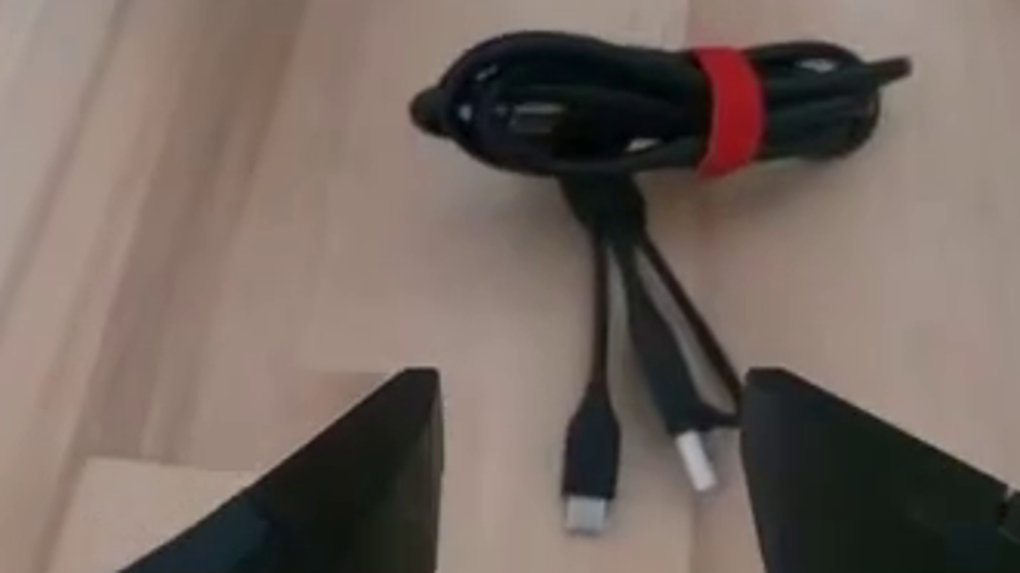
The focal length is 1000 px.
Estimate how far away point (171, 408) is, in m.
0.226
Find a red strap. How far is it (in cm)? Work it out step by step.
Position in the image: (738, 115)
Edges: (728, 49), (734, 166)
Apparent size = √((734 − 728)² + (166 − 49)²) = 117 px
Real size ≈ 2.8 cm
Depth = focal length × real size / apparent size = 1000 × 2.8 / 117 = 23.9 cm
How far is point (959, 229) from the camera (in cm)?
25.8
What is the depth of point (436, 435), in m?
0.096
